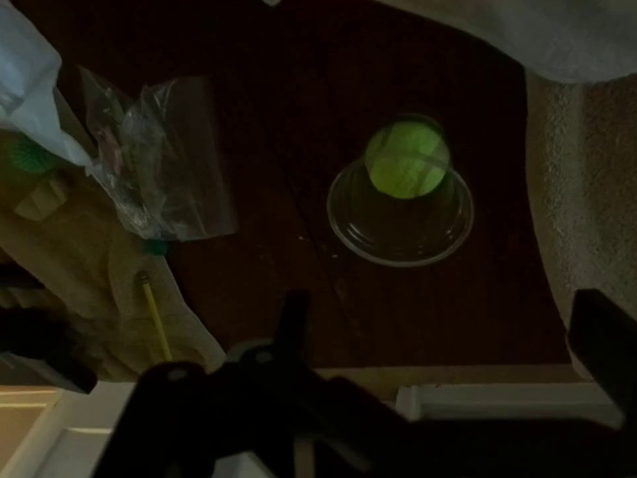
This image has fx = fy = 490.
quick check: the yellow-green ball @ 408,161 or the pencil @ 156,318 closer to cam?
the yellow-green ball
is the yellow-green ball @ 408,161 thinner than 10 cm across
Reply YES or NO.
YES
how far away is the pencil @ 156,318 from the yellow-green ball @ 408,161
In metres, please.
0.412 m
